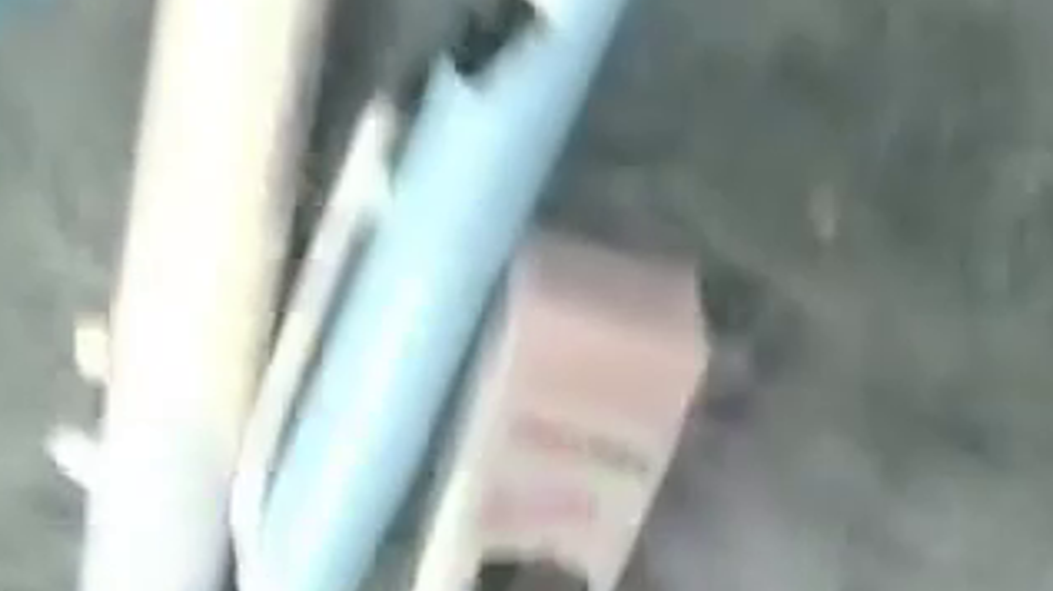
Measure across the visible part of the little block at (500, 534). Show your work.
Actual span ≈ 1.7 cm
Edges: (435, 510), (619, 580)
Span in the image = √((619 - 435)² + (580 - 510)²) = 197 px
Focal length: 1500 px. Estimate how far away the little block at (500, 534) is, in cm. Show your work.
Depth = focal length × actual span / span in the image = 1500 × 1.7 / 197 = 12.9 cm
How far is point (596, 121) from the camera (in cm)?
12.6
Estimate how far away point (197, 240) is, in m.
0.12
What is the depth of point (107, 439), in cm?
13.5
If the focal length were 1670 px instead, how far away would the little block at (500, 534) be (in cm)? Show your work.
Depth = focal length × actual span / span in the image = 1670 × 1.7 / 197 = 14.4 cm
